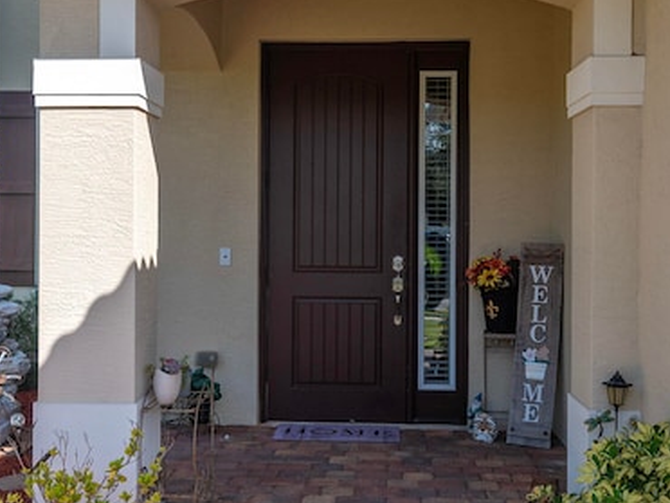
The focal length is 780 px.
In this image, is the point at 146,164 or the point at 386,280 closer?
the point at 146,164

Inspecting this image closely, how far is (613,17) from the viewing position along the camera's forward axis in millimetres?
3580

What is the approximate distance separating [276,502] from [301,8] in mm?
3338

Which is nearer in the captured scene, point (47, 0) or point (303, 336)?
point (47, 0)

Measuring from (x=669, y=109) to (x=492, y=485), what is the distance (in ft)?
7.22

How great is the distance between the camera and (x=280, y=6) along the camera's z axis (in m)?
5.48

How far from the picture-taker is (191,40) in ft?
17.6

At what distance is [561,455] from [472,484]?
89cm

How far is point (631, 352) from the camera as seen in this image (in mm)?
3636

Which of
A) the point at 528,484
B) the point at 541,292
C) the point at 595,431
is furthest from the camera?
the point at 541,292

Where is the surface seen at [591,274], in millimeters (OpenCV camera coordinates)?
(1199, 108, 3656)

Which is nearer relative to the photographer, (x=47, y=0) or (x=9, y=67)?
(x=47, y=0)

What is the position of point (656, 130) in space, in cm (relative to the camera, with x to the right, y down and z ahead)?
(142, -53, 342)

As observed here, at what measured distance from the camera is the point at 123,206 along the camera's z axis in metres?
3.66

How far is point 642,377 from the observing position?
358 cm

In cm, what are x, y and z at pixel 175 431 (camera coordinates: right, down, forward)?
(-109, 123, 540)

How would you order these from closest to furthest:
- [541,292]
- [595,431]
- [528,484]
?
[595,431] → [528,484] → [541,292]

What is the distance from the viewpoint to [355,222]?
18.3 feet

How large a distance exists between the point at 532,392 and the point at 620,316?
1.67 m

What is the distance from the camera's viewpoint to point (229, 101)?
5494 millimetres

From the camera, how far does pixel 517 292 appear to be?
5330mm

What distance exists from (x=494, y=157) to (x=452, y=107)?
18.5 inches

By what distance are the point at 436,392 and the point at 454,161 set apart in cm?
165
